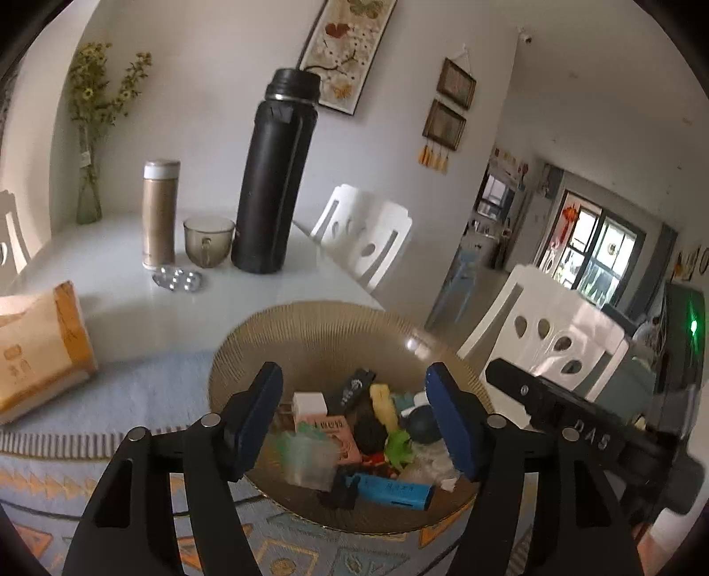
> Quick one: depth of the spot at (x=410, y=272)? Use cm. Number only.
148.0
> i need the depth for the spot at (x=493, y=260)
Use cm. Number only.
421.0
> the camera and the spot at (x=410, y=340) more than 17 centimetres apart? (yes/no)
Yes.
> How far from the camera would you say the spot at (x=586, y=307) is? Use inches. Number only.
17.5
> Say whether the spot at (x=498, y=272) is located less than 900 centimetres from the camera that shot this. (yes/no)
Yes.
